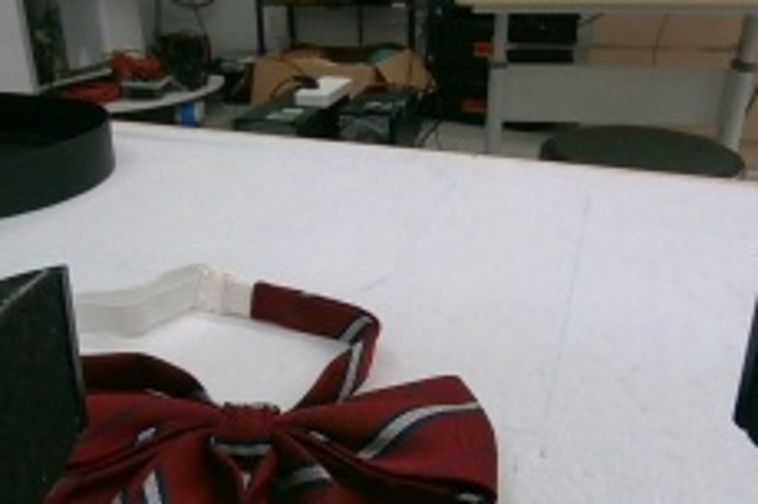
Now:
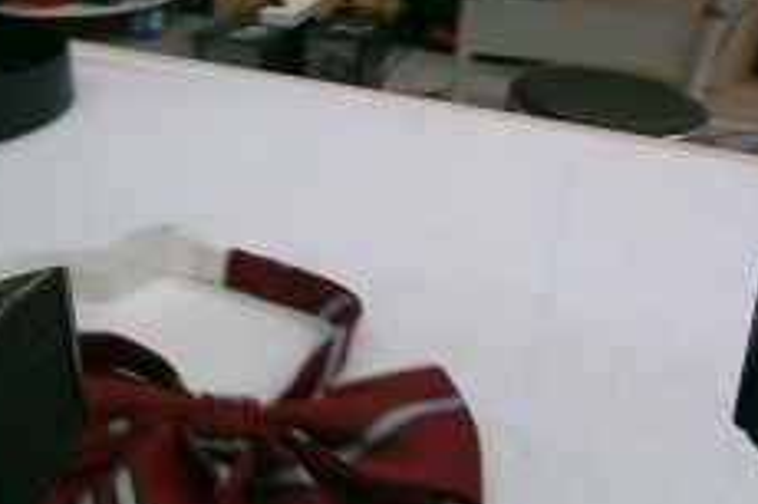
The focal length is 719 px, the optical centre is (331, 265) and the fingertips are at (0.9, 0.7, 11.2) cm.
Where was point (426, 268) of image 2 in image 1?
[446, 294]
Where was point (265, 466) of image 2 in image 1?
[285, 466]
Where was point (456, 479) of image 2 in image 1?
[470, 471]
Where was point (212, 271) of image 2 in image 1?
[239, 304]
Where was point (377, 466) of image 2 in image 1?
[393, 461]
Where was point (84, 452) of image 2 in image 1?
[115, 460]
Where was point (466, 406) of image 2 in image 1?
[482, 409]
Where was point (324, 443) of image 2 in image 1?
[342, 443]
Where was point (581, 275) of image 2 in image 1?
[600, 294]
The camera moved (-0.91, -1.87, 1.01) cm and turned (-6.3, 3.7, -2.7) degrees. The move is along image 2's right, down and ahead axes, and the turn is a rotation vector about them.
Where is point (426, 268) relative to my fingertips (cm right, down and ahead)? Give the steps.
Same point in image 1: (446, 294)
Lens distortion: small
With the camera's turn undone = (446, 294) rotated by (6.3, -3.7, 2.7) degrees = (399, 219)
Parallax in y = 219 - 268 = -49 px
Pixels from centre = 219 - 265 = -46 px
Depth = (focal length * move down - pixels from centre * move ahead) / parallax = (719 * (-1.87) - (-46) * 1.01) / (-49) = (-1344.53 - (-46.46)) / (-49) = -1298.07 / (-49) = 26.5 cm
Right of the camera = (x - centre x) * depth / focal length = (426 - 331) * 26.5 / 719 = 3.5 cm
Down from the camera = (y - centre y) * depth / focal length = (268 - 265) * 26.5 / 719 = 0.1 cm
From the fingertips = (right, down, depth) - fingertips = (3.5, 0.1, 26.5) - (0.9, 0.7, 11.2) = (2.6, -0.6, 15.3) cm
Is that point where the fingertips would close? no
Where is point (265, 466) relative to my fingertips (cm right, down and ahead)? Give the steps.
Same point in image 1: (285, 466)
Lens distortion: small
With the camera's turn undone = (285, 466) rotated by (6.3, -3.7, 2.7) degrees = (232, 381)
Parallax in y = 381 - 466 = -85 px
Pixels from centre = 381 - 265 = 116 px
Depth = (focal length * move down - pixels from centre * move ahead) / parallax = (719 * (-1.87) - 116 * 1.01) / (-85) = (-1344.53 - 117.16) / (-85) = -1461.69 / (-85) = 17.2 cm
Right of the camera = (x - centre x) * depth / focal length = (265 - 331) * 17.2 / 719 = -1.6 cm
Down from the camera = (y - centre y) * depth / focal length = (466 - 265) * 17.2 / 719 = 4.8 cm
From the fingertips = (right, down, depth) - fingertips = (-1.6, 4.8, 17.2) - (0.9, 0.7, 11.2) = (-2.5, 4.1, 6.0) cm
Is that point where the fingertips would close? no
